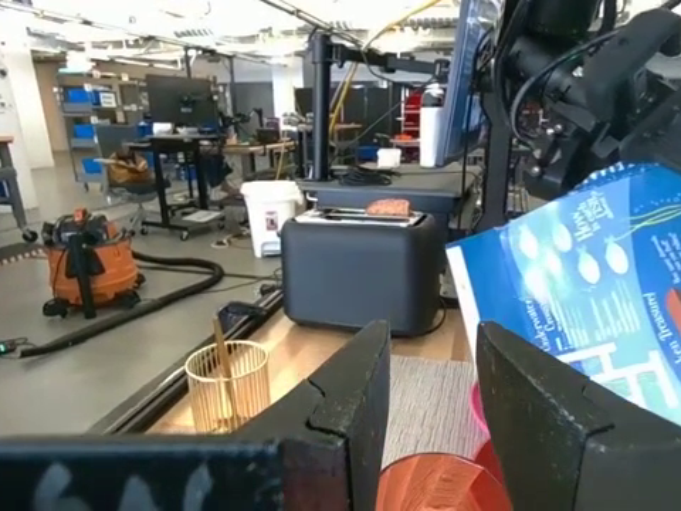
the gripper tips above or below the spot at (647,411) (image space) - above
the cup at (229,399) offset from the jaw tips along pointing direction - 27.3 centimeters
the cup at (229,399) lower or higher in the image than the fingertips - lower
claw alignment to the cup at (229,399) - 16.9 centimeters to the left, then 22.2 centimeters down
